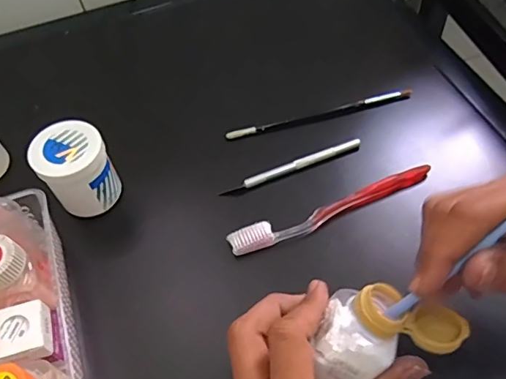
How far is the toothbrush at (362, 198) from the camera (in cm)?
42.3
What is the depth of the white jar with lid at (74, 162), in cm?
41.0
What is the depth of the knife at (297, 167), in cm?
45.1
